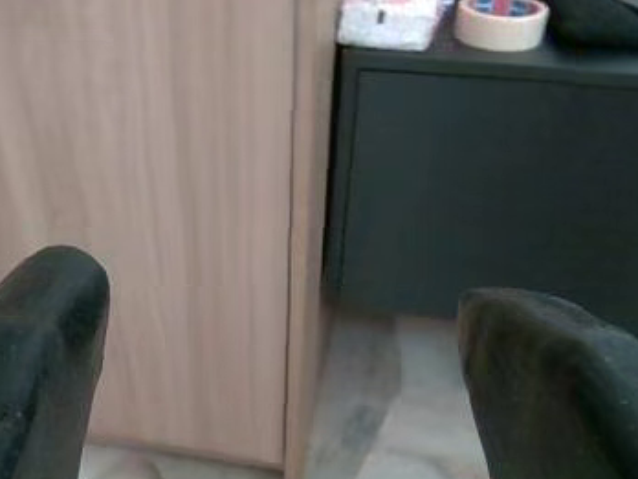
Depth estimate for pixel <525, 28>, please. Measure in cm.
80.5cm.
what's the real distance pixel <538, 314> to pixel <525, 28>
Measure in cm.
77.4cm.
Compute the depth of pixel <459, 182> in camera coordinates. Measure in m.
0.857m.
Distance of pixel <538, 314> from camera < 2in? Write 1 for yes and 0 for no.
0
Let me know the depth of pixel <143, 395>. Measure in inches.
34.8in.
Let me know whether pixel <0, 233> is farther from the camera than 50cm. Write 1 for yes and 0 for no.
1
